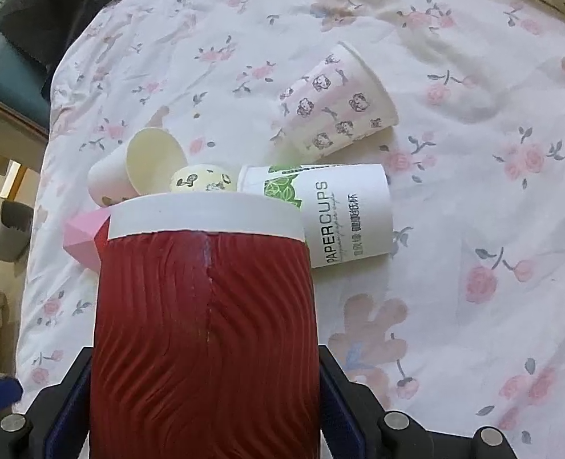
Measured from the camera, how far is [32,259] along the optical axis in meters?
0.342

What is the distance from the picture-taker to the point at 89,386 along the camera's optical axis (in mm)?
81

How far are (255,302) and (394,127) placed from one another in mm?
213

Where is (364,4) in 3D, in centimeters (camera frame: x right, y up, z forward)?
(9.7, 22.9, 30.2)

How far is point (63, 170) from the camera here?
1.288 ft

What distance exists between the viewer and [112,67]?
44.8cm

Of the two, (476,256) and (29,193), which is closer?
(476,256)

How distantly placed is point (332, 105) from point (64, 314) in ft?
1.023

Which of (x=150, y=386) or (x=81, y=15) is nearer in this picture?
(x=150, y=386)

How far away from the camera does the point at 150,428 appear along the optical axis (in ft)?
0.211

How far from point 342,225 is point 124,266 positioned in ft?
0.417

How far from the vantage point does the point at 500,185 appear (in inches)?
7.73

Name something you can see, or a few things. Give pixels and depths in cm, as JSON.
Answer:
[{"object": "red ribbed paper cup", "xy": [208, 385], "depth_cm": 6.8}, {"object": "floral bed sheet", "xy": [504, 236], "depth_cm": 18.6}]

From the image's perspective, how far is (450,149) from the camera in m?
0.222

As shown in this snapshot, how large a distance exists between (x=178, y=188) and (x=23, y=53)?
0.568 m

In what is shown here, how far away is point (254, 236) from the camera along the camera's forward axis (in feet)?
0.274

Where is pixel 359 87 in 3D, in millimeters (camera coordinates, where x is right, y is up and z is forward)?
(51, 88, 203)

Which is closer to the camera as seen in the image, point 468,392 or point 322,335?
point 468,392
